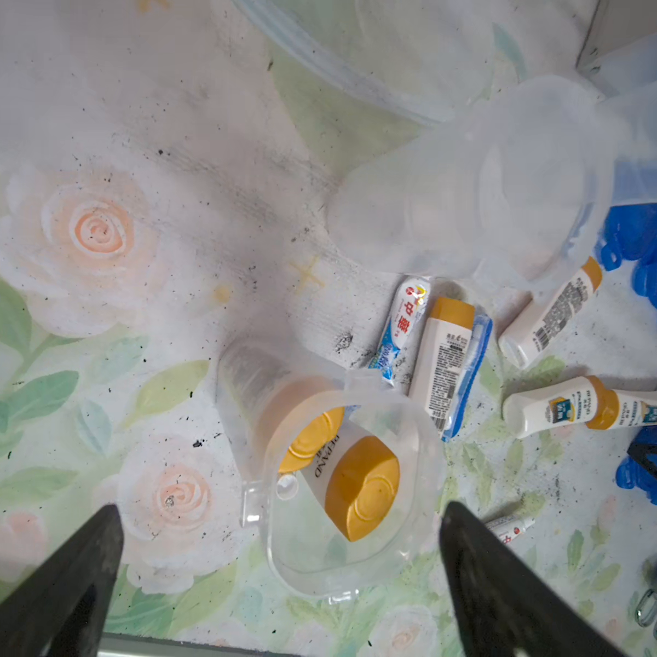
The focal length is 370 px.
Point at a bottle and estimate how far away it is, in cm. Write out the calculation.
Pixel: (525, 338)
Edge pixels: (507, 359), (595, 260)
Span in pixels = sqrt((595 - 507)**2 + (359 - 260)**2) = 132 px
Real span ~ 12.3 cm
Depth = focal length * real span / span in pixels = 370 * 12.3 / 132 = 34.5 cm
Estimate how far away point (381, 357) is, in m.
0.28
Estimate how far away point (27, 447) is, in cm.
22.3
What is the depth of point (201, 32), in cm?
22.7
